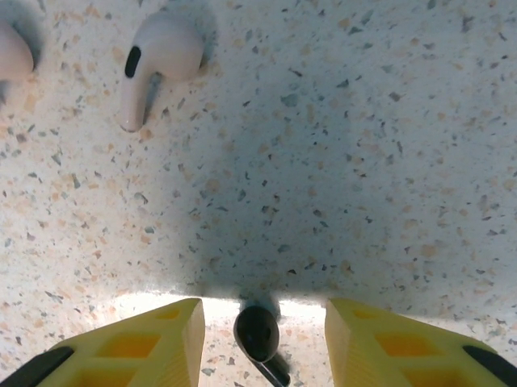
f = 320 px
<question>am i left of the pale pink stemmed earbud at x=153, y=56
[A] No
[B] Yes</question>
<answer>[A] No</answer>
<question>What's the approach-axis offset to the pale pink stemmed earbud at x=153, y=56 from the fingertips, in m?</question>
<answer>0.014 meters.</answer>
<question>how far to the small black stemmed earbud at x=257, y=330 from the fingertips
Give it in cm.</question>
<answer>0.5 centimeters.</answer>
